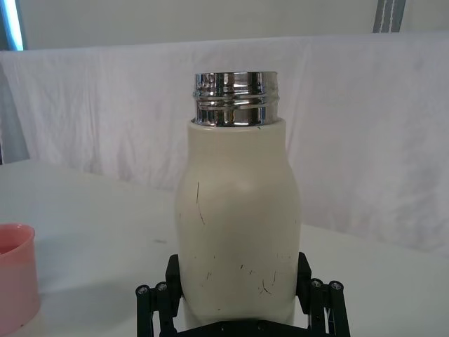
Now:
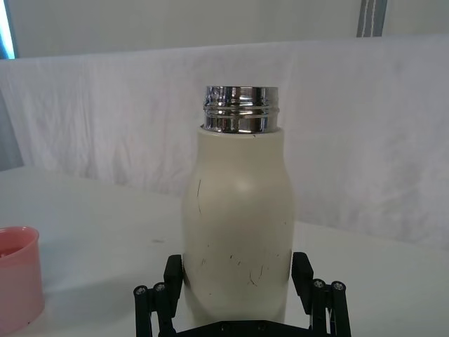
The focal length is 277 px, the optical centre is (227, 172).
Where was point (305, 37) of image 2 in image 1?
[318, 33]
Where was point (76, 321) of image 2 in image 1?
[71, 325]
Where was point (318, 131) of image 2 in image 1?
[330, 131]
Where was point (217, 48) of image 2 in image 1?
[226, 42]
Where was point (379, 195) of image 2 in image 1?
[393, 200]
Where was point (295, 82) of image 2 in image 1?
[308, 79]
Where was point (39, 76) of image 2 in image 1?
[46, 69]
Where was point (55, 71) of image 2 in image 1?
[62, 64]
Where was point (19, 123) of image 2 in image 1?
[26, 115]
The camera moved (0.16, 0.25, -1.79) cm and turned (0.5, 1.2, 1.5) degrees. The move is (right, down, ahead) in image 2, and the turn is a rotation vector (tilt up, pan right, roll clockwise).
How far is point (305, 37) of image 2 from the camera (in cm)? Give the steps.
Same point in image 1: (318, 33)
Lens distortion: small
Without the rotation = (318, 33) rotated by (-0.5, -1.2, -1.5) degrees = (308, 35)
Shift in x = 308 − 305 = 3 px, too small to triangulate
Depth by eye ≈ 67.1 cm
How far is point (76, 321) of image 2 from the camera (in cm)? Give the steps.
Same point in image 1: (71, 325)
Lens distortion: small
Without the rotation = (71, 325) rotated by (-0.5, -1.2, -1.5) degrees = (67, 334)
Shift in y = 334 − 321 = 13 px
Pixels from centre = 334 − 172 = 162 px
Depth = (focal length × move down − pixels from centre × move ahead) ÷ shift = (277 × 0.25 − 162 × (-1.79)) ÷ 13 = (69.25 − (-289.98)) ÷ 13 = 359.23 ÷ 13 = 27.6 cm
